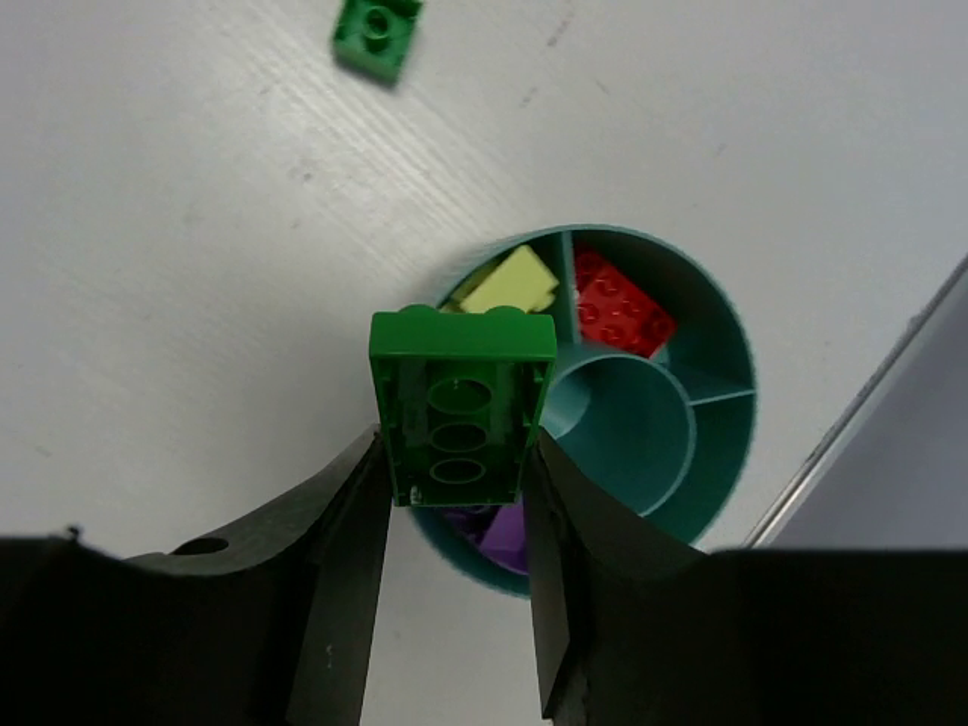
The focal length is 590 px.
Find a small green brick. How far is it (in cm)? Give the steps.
Position in the image: (462, 381)
Edge pixels: (378, 406), (542, 406)
Apparent size = 542 - 378 = 164 px
True size ≈ 3.0 cm
Distance = focal length × true size / apparent size = 590 × 3.0 / 164 = 10.8 cm
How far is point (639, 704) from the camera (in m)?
0.054
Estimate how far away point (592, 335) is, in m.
0.271
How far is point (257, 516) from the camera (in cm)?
8.8
